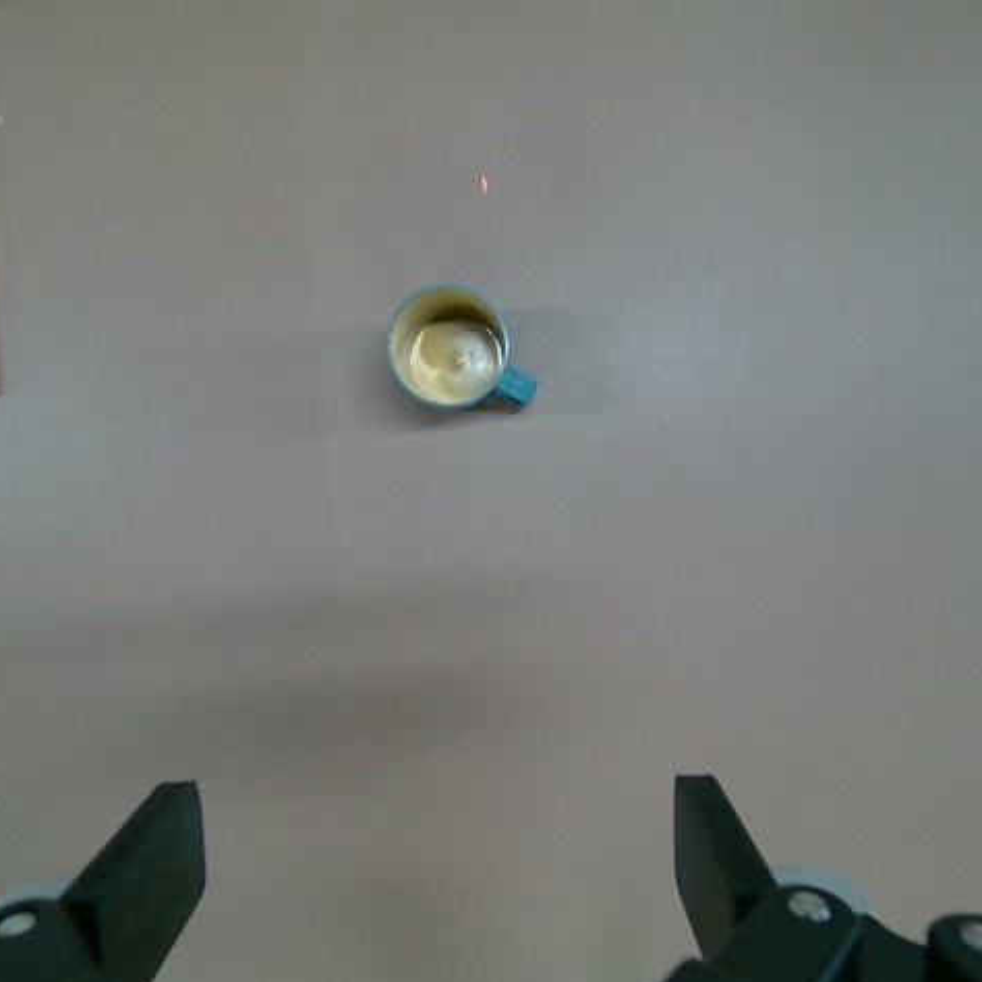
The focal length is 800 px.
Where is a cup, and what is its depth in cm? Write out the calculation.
Location: (448, 342)
Endpoints: (419, 291), (478, 402)
Size in pixels = √((478 - 419)² + (402 - 291)²) = 126 px
Actual size ≈ 9.7 cm
Distance = focal length · actual size / size in pixels = 800 · 9.7 / 126 = 61.6 cm
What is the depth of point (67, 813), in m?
0.67
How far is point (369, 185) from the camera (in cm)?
62.6
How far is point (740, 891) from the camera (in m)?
0.11
